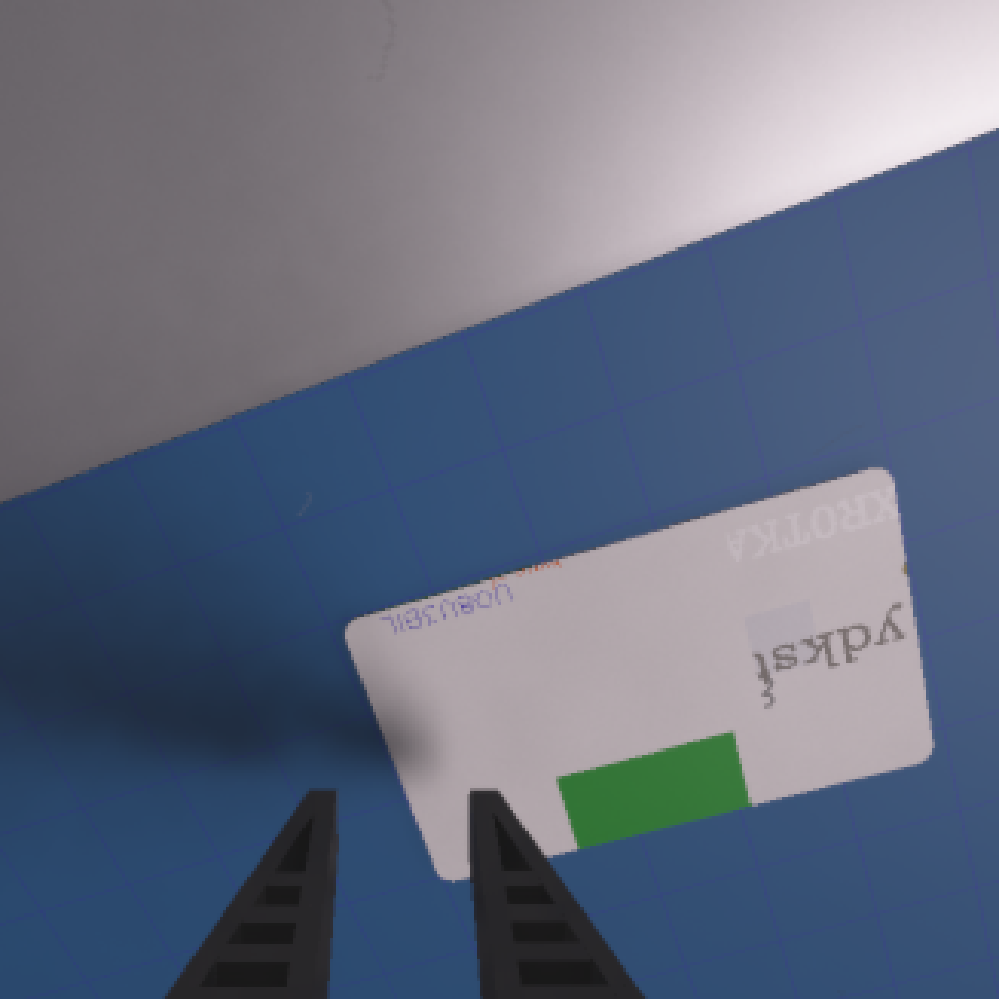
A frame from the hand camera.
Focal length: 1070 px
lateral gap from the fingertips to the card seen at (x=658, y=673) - Right 4.1cm
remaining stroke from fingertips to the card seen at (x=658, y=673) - 1.4cm
